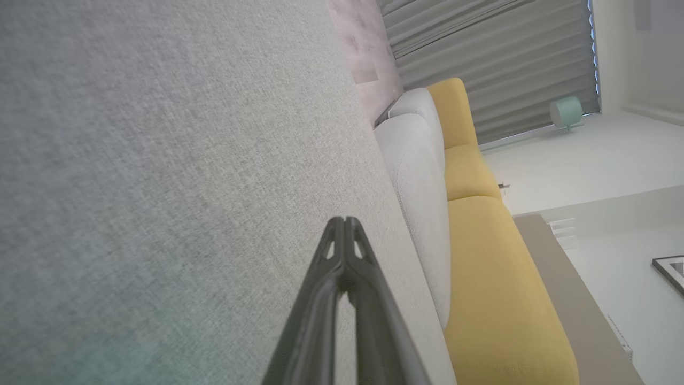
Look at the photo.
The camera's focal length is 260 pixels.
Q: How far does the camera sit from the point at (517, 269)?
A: The distance from the camera to the point at (517, 269) comes out to 988 mm.
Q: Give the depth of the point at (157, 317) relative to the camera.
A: The range from the camera to the point at (157, 317) is 103 mm.
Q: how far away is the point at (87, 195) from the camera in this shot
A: The z-distance from the camera to the point at (87, 195) is 91 mm.
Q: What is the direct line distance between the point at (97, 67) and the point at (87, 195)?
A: Measured point to point, the point at (97, 67) and the point at (87, 195) are 52 mm apart.
